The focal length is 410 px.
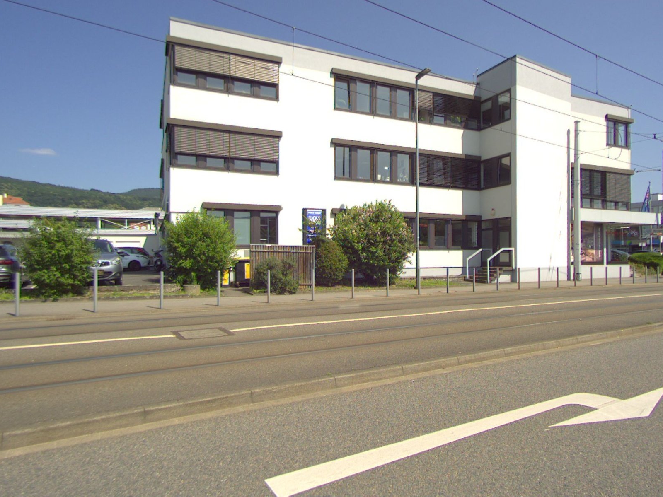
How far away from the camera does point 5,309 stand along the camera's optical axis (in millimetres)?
9259

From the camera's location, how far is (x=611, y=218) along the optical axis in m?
26.9

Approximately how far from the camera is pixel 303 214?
20.1 metres

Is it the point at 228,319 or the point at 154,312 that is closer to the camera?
the point at 228,319

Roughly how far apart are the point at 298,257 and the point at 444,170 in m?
11.9

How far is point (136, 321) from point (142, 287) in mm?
5876

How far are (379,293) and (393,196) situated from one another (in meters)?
9.67

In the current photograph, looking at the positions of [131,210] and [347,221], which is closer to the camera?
[347,221]

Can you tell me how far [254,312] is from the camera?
9.30 metres

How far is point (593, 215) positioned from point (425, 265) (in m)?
11.9

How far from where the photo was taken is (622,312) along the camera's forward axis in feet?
32.2

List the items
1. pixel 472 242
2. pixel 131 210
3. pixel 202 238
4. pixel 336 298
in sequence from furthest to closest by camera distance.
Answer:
1. pixel 131 210
2. pixel 472 242
3. pixel 202 238
4. pixel 336 298

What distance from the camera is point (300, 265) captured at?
642 inches

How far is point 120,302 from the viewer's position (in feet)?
35.2

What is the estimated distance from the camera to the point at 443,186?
23.7 metres

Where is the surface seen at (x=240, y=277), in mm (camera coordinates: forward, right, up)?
(16980, -3788, -1151)

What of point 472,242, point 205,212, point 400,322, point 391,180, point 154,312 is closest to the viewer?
point 400,322

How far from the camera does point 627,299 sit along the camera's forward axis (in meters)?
12.9

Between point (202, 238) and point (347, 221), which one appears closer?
point (202, 238)

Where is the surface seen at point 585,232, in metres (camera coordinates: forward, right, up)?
(27.51, 16.89, 1.01)

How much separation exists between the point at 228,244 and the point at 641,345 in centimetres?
1229

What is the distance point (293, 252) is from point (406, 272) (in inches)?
342

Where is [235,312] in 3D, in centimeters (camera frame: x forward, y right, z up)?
(925, -218, -140)
